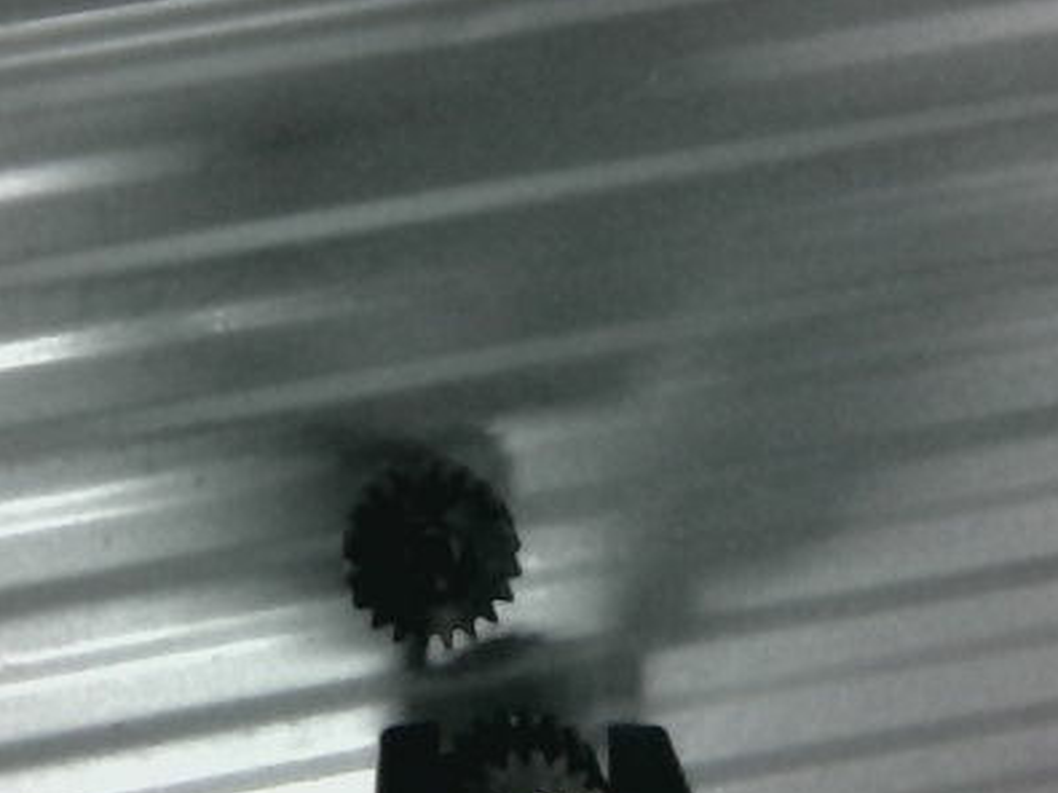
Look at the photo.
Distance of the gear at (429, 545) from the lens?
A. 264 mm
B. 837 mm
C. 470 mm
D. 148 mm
D
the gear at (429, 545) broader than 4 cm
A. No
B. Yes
A
